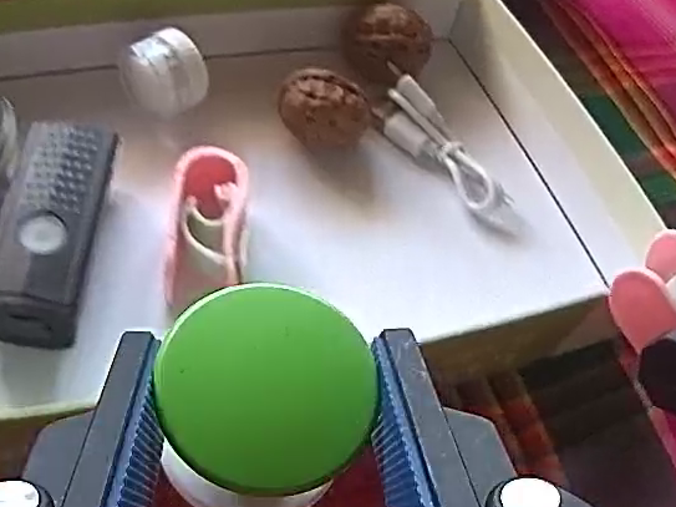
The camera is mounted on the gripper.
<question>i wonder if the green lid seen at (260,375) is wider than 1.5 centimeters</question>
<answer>yes</answer>
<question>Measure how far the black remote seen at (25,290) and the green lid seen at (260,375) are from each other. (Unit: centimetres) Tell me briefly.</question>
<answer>It's about 9.1 centimeters.</answer>
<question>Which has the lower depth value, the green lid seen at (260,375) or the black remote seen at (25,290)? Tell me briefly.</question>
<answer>Should be the green lid.</answer>
